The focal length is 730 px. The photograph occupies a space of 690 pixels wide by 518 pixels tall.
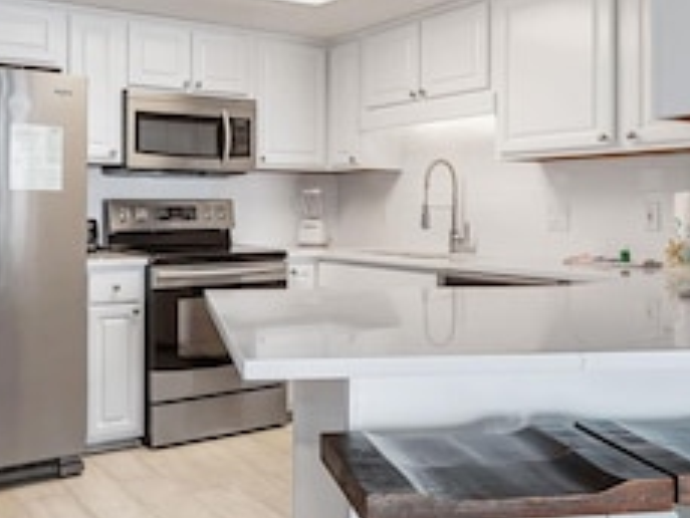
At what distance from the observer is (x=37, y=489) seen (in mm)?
2916

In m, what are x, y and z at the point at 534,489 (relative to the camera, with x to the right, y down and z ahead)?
(0.24, 0.30, 1.06)

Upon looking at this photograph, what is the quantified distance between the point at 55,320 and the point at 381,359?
7.59 ft

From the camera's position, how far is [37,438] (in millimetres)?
2943

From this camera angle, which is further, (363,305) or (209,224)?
(209,224)

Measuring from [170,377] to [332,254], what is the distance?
110 cm

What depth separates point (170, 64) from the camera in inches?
148

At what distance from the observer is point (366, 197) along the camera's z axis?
15.2ft

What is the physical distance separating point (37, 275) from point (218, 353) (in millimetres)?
1003

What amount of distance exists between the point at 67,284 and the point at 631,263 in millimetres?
2411

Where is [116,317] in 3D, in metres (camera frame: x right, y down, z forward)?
(-1.11, 0.27, 3.37)

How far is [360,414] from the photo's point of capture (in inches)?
50.9

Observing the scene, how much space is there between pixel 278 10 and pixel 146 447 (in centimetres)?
226

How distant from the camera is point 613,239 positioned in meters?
3.48

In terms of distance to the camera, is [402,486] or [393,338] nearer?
[402,486]

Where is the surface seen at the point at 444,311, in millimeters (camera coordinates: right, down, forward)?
(189, 103, 1593)

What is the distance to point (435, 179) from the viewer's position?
167 inches

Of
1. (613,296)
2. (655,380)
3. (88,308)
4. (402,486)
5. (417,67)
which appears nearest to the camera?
(402,486)

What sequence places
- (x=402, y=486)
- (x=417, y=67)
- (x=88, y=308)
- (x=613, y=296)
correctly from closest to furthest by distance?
(x=402, y=486) → (x=613, y=296) → (x=88, y=308) → (x=417, y=67)

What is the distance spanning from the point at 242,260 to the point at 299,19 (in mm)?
1332

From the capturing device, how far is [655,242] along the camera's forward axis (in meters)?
3.35

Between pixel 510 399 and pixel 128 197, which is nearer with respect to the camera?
pixel 510 399

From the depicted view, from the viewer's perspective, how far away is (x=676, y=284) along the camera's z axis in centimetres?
246
